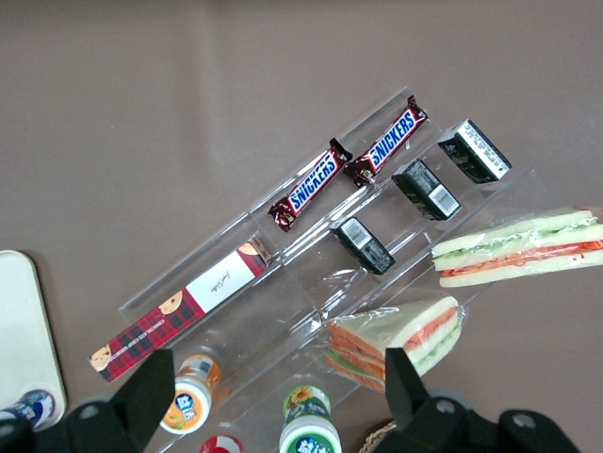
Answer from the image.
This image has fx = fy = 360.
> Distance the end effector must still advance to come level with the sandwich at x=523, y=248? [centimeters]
Still 17.8 cm.
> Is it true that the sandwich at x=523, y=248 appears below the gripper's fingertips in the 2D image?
No.
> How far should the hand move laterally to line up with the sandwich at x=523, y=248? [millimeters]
From here, 207 mm to the right.
